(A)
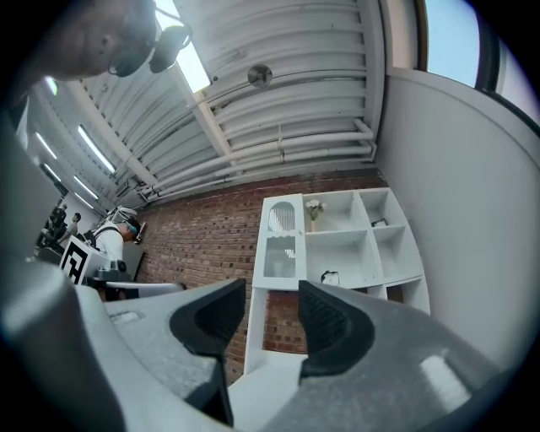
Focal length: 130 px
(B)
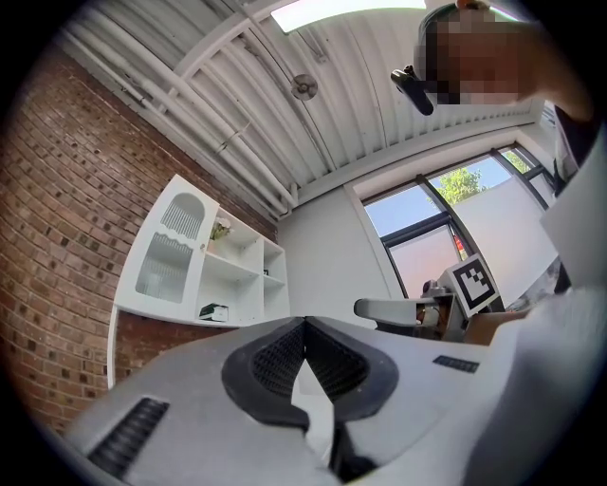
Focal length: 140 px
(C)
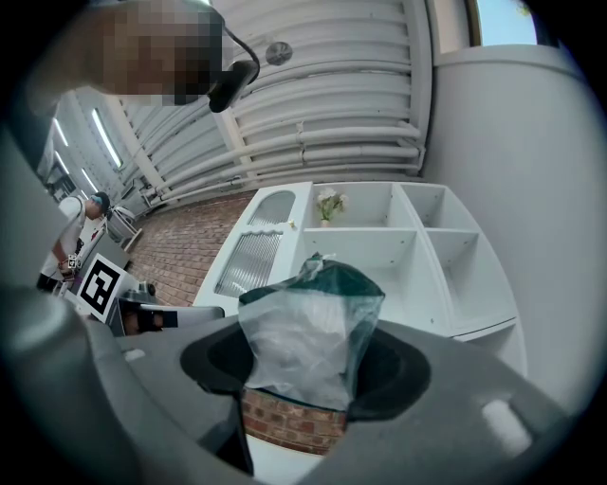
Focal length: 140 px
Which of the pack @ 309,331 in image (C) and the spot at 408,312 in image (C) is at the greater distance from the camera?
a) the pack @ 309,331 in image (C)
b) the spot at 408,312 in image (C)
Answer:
b
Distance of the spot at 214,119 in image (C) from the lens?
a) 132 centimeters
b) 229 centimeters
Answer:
a
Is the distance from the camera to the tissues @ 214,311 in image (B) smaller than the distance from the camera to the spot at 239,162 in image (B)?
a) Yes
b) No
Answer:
a
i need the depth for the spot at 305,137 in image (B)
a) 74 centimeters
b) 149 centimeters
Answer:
b
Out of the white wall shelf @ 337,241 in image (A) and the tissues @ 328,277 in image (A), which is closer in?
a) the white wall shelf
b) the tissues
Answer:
b
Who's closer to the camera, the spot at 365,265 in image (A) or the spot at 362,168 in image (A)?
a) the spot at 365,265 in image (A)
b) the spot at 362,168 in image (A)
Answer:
a
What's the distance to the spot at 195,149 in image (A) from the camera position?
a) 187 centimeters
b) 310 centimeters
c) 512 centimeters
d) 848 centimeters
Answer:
a
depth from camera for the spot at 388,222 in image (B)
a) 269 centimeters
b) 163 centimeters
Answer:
b
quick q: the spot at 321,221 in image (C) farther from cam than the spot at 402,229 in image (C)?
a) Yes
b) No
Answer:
a
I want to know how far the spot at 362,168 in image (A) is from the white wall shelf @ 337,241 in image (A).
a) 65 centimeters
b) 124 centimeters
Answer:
b
